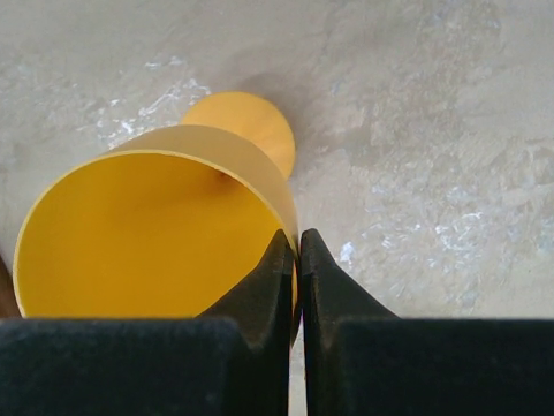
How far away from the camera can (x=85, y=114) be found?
32.8cm

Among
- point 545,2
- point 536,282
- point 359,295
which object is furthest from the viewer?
point 536,282

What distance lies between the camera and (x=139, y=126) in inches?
12.81

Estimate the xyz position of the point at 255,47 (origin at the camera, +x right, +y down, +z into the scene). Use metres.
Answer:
(-0.014, -0.106, 0.298)

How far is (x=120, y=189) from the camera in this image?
0.167 m

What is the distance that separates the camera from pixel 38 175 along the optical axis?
1.141ft

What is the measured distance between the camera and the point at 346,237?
0.330 meters

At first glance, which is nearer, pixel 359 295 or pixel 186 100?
pixel 359 295

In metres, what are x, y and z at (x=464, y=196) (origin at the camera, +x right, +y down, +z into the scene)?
(0.131, -0.008, 0.309)

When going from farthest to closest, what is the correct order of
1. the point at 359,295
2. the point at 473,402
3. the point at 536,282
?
the point at 536,282
the point at 359,295
the point at 473,402

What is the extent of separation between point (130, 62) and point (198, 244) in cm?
17.8

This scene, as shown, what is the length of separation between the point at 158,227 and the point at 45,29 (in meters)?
0.214

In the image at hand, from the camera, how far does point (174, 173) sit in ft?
0.635

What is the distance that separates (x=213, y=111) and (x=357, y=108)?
0.096 metres

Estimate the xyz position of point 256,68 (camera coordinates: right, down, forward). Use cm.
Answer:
(-1.4, -9.4, 30.2)

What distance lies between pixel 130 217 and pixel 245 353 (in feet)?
0.468

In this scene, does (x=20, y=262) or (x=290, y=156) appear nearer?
(x=20, y=262)

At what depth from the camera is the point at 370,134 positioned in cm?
30.5

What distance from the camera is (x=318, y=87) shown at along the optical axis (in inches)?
11.80

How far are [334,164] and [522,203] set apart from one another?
134mm

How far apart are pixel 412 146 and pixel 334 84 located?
0.068 meters

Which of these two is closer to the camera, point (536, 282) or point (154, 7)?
point (154, 7)

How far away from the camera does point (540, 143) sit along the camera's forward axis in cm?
29.1
